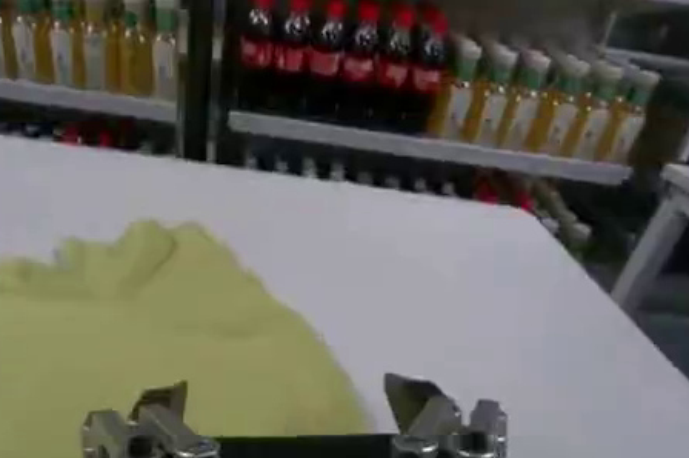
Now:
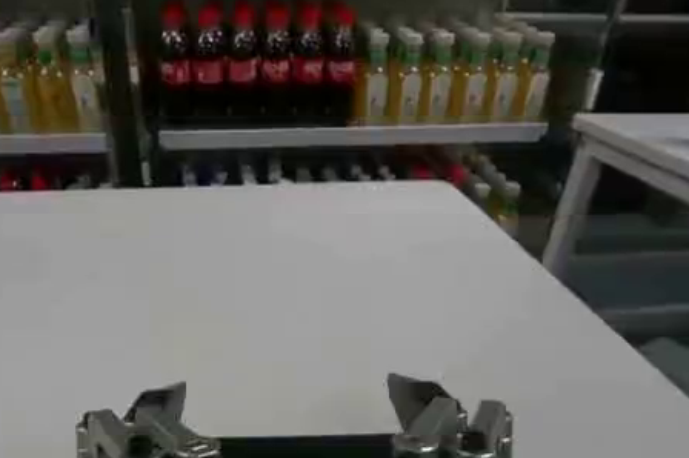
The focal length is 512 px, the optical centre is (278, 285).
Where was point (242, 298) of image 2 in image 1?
[298, 294]
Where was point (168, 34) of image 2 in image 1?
[256, 14]
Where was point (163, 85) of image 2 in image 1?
[242, 65]
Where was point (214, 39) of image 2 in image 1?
[301, 26]
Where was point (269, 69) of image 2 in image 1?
[352, 66]
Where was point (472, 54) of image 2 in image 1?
[566, 83]
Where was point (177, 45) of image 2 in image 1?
[263, 27]
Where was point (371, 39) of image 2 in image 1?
[461, 51]
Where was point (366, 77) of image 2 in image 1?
[450, 90]
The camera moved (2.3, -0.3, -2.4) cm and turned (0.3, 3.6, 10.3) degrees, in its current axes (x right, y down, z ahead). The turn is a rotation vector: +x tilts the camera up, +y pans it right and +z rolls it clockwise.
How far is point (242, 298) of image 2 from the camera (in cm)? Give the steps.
Same point in image 1: (298, 294)
Lens distortion: small
With the camera's turn undone = (298, 294) rotated by (-0.3, -3.6, -10.3) degrees = (268, 296)
Parallax in x = 268 - 242 = 26 px
Pixels from centre = 268 - 278 = -10 px
Depth = (focal length * move right - pixels from centre * move ahead) / parallax = (512 * 2.3 - (-10) * (-2.4)) / 26 = (1177.6 - 24) / 26 = 1153.6 / 26 = 44.4 cm
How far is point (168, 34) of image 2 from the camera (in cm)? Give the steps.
Same point in image 1: (256, 14)
Lens distortion: small
With the camera's turn undone = (256, 14) rotated by (-0.3, -3.6, -10.3) degrees = (176, 27)
Parallax in x = 176 - 168 = 8 px, too small to triangulate
Depth by eye ~ 103.8 cm
